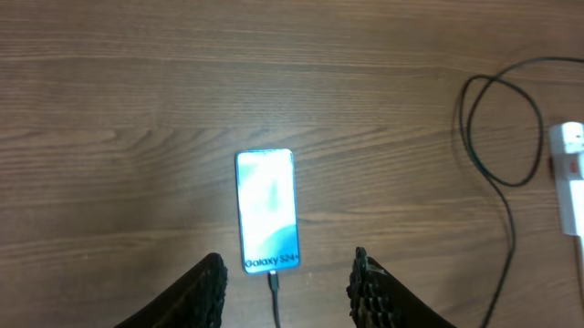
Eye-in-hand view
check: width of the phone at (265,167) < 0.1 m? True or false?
True.
